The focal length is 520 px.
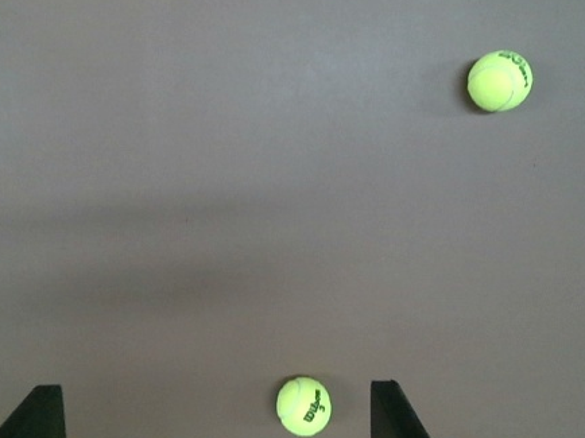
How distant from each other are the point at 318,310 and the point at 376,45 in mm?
336

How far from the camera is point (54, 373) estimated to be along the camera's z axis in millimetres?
681

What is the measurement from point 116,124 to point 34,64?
124 mm

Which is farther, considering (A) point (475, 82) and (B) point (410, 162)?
(B) point (410, 162)

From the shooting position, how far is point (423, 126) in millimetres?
642

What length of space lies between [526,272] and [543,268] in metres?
0.022

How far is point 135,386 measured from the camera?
689 millimetres

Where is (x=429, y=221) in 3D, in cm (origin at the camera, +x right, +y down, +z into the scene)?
(16.9, 0.3, 66.4)

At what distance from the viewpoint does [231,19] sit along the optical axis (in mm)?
608

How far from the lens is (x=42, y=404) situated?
0.133 metres

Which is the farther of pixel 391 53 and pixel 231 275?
pixel 231 275

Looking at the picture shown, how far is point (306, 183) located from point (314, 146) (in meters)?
0.047

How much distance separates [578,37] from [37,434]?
69.6cm

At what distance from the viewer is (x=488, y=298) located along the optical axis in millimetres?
686

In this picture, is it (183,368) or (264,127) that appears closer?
(264,127)

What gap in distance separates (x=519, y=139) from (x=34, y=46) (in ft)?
1.972

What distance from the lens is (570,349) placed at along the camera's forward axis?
27.68 inches

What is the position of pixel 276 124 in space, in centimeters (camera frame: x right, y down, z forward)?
(-2.0, -11.5, 63.3)

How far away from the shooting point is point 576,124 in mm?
649

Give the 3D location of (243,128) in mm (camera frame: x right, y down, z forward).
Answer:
(-61, -111, 633)

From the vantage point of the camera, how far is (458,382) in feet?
2.315
